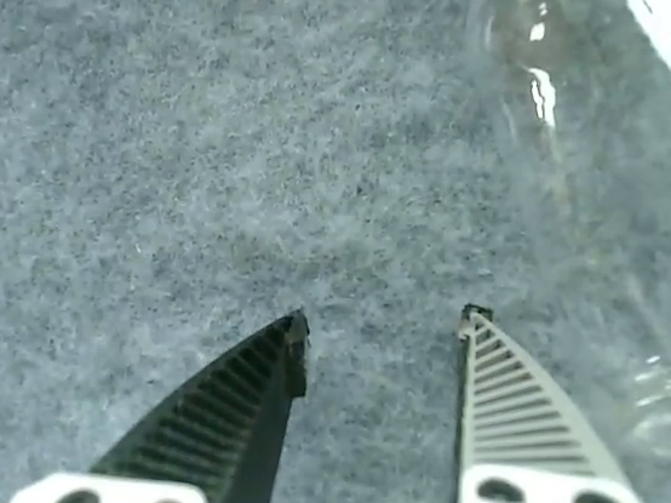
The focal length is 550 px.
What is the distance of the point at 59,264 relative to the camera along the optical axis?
0.501 feet

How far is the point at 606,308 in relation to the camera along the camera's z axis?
0.121 m

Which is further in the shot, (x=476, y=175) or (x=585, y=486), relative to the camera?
(x=476, y=175)

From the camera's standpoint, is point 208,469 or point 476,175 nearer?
point 208,469

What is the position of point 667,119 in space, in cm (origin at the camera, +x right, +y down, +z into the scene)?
(7.2, -2.9, 12.1)

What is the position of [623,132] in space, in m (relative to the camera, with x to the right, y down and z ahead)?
(0.063, -0.026, 0.122)

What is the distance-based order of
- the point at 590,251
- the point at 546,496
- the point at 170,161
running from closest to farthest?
the point at 546,496
the point at 590,251
the point at 170,161

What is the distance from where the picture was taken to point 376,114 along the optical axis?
0.135m

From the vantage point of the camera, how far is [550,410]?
0.311ft

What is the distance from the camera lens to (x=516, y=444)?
88 mm

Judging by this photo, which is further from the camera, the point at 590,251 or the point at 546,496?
the point at 590,251

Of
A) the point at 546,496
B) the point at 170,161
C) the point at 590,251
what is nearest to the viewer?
the point at 546,496

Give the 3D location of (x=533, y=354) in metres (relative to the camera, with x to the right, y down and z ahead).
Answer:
(0.044, 0.023, 0.124)

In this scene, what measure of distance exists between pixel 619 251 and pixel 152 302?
114mm

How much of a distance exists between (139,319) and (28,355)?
0.037 meters

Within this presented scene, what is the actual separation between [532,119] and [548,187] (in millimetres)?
16

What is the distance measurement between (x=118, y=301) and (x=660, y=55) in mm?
144

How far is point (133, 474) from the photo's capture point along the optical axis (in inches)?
3.14

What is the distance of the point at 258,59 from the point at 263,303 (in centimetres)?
6.3

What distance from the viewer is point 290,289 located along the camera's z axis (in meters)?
0.137

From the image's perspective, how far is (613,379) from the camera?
120 millimetres

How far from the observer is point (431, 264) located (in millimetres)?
130

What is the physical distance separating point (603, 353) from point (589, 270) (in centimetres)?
1.8
